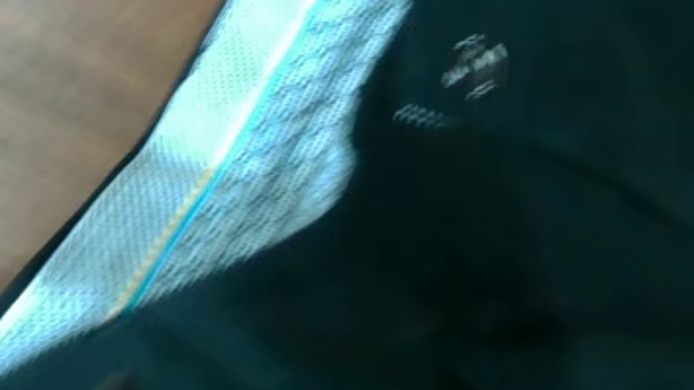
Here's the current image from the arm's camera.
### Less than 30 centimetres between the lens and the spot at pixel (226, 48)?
yes

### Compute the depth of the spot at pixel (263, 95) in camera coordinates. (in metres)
about 0.167 metres

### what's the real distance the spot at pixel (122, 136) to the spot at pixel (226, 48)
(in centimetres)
about 3.6 centimetres

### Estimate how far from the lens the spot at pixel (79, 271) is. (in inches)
about 6.4 inches

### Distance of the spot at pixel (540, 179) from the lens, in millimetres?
about 192 millimetres

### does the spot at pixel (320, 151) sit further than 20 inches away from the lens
no

